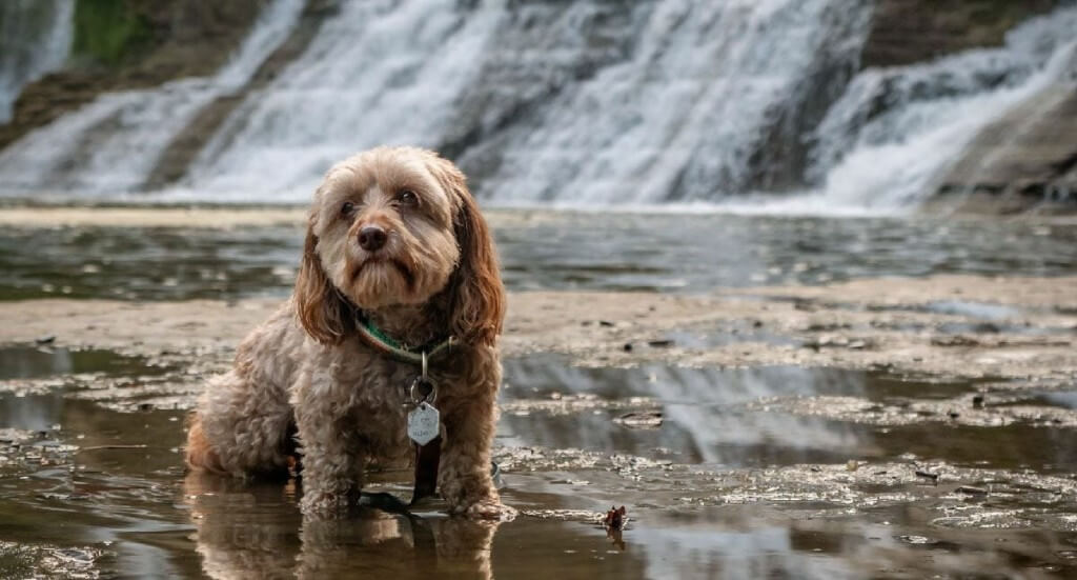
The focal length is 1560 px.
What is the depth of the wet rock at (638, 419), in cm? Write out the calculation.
Edges: (612, 420), (664, 418)
Physical size: about 22.1 cm
Size in the image = sqrt((664 - 612)^2 + (420 - 418)^2) = 52 px
Distance = focal length * physical size / size in the image = 1560 * 22.1 / 52 = 663.0 cm
